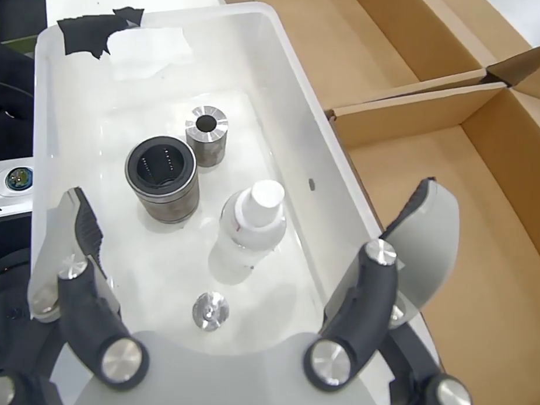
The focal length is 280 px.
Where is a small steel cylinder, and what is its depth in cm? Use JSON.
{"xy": [207, 136], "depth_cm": 23.9}
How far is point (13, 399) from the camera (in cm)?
6.1
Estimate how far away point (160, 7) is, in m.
0.381
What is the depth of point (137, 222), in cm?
25.3
